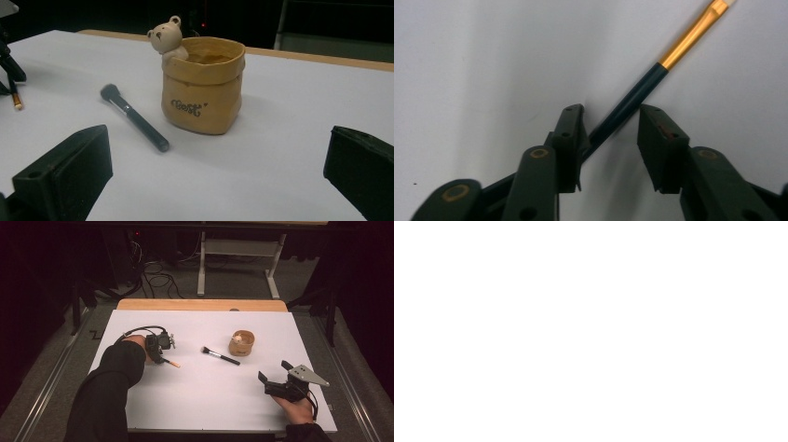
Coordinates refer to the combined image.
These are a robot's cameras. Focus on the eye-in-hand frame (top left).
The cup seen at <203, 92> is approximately 7.2 centimetres in width.
